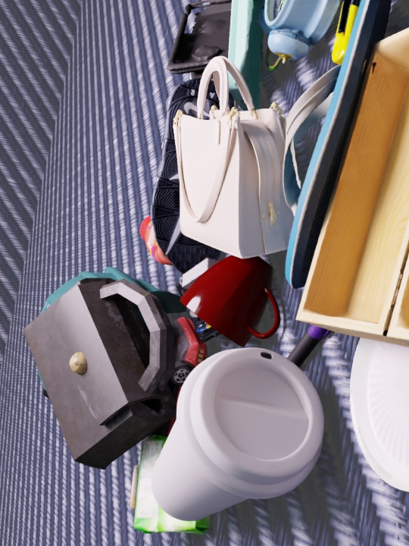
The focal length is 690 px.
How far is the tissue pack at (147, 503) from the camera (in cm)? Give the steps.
Opposite edges: (162, 436), (162, 533)
Actual span across the line of sight ≈ 11.1 cm
Span in the image = 533 - 436 = 97 px
Depth = focal length * actual span / span in the image = 690 * 11.1 / 97 = 79.0 cm
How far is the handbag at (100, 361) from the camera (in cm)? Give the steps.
Opposite edges: (99, 278), (99, 469)
Actual span across the line of sight ≈ 22.4 cm
Span in the image = 469 - 278 = 191 px
Depth = focal length * actual span / span in the image = 690 * 22.4 / 191 = 80.9 cm
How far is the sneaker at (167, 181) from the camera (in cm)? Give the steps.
Opposite edges: (172, 93), (193, 267)
Actual span across the line of sight ≈ 23.4 cm
Span in the image = sqrt((193 - 172)^2 + (267 - 93)^2) = 175 px
Depth = focal length * actual span / span in the image = 690 * 23.4 / 175 = 92.3 cm
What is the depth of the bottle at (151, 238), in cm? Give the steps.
Opposite edges: (144, 217), (166, 265)
Actual span across the line of sight ≈ 8.1 cm
Span in the image = sqrt((166 - 144)^2 + (265 - 217)^2) = 53 px
Depth = focal length * actual span / span in the image = 690 * 8.1 / 53 = 105.5 cm
